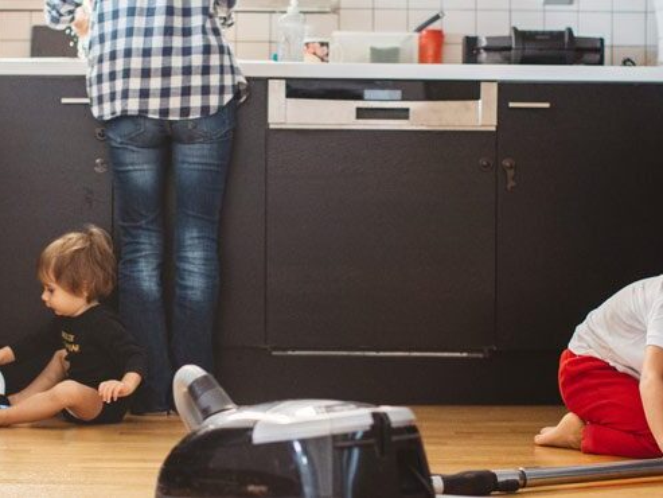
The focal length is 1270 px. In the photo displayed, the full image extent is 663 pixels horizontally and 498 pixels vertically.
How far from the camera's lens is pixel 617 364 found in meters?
2.67

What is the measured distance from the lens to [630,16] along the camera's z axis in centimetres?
396

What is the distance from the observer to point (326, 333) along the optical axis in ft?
10.6

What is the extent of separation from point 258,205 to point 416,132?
0.44m

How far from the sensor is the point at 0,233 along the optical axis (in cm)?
318

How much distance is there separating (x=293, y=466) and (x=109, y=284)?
1717mm

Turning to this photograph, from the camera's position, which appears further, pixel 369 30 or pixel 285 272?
pixel 369 30

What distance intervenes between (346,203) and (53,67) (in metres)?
0.81

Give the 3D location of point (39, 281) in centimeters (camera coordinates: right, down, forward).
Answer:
(-74, 8, 319)

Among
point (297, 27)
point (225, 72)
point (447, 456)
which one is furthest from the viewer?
point (297, 27)

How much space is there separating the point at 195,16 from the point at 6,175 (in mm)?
646

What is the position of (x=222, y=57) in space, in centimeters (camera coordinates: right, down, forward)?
(-26, -46, 302)

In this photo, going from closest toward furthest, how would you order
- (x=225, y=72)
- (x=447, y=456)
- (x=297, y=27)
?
(x=447, y=456) < (x=225, y=72) < (x=297, y=27)

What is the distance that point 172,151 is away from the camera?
3.11 metres

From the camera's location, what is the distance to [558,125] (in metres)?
3.25

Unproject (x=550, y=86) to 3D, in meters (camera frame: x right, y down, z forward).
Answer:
(0.56, -0.41, 3.25)

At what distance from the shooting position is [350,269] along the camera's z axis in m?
3.23

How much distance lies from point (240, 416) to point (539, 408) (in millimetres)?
1911

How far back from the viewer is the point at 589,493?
2.15 m

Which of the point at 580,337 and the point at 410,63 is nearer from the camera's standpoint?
the point at 580,337

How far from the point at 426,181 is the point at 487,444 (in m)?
0.82

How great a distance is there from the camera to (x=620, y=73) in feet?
10.7
